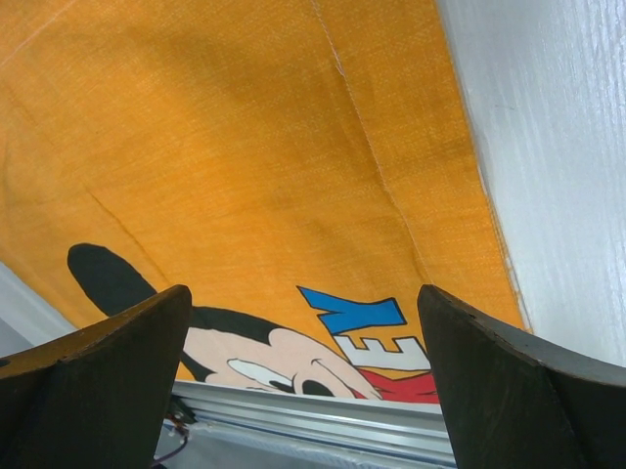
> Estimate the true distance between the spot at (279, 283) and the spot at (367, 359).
Around 9.8 cm.
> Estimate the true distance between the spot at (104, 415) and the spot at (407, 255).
Around 17.9 cm.
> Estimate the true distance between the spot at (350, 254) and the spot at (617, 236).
Around 13.7 cm.
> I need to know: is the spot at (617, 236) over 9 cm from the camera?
Yes.
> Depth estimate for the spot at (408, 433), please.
It's roughly 38.2 cm from the lens.
